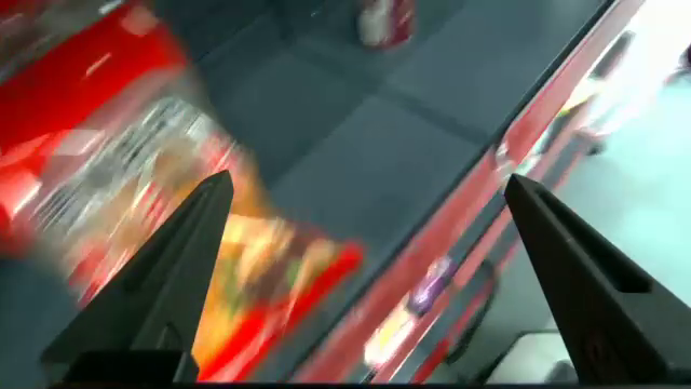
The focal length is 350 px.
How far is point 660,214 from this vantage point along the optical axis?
1.224 metres

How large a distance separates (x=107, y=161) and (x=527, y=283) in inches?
47.22

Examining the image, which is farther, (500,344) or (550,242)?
(500,344)

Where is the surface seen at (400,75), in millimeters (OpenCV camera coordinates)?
(62, -142, 402)

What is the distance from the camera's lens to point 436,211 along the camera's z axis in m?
0.308

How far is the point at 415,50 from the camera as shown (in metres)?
0.420

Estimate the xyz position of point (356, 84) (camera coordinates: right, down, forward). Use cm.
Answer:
(1.4, -13.3, 40.7)

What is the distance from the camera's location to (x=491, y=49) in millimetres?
398

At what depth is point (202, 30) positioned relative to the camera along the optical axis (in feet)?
1.259

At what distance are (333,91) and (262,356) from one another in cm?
28.4

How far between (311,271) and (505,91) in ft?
0.878

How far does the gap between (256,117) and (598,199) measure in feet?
4.351

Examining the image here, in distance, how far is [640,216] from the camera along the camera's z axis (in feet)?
4.017

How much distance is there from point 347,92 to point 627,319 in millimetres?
367

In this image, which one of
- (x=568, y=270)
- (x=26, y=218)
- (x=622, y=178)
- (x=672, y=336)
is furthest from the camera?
(x=622, y=178)

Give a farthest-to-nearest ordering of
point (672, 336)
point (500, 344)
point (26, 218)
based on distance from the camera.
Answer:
point (500, 344) > point (26, 218) > point (672, 336)

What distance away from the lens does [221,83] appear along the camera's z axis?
42.7cm

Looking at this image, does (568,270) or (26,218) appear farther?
(26,218)

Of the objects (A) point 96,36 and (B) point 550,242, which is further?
(A) point 96,36

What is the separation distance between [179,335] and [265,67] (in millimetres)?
425

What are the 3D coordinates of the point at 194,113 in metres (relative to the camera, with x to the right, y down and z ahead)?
(-0.108, -0.063, 0.257)

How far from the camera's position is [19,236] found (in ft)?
0.758

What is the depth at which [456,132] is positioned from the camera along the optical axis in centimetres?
34.7
